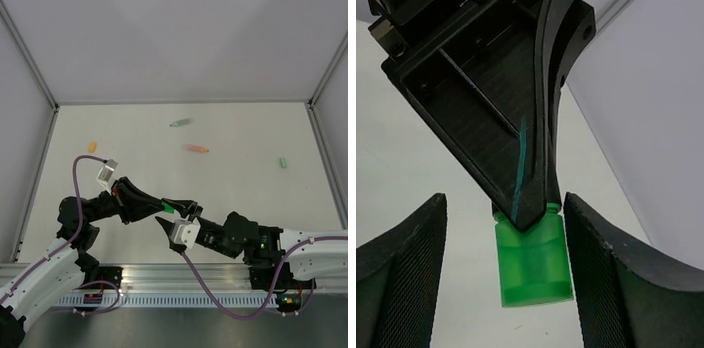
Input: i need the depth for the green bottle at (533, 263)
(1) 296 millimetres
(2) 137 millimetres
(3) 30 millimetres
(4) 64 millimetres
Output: 2
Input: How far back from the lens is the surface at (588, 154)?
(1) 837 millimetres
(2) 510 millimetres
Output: 1
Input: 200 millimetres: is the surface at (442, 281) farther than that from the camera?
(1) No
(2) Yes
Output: 2
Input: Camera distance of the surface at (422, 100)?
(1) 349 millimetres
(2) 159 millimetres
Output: 2
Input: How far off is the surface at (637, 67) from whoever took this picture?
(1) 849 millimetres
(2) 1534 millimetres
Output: 1
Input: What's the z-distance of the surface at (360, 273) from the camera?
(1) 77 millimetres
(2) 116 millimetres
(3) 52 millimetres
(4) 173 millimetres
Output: 1
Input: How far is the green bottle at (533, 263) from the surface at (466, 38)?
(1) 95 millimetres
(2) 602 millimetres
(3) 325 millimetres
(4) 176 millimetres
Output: 1
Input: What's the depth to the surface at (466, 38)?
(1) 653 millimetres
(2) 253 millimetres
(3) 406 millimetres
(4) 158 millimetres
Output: 4
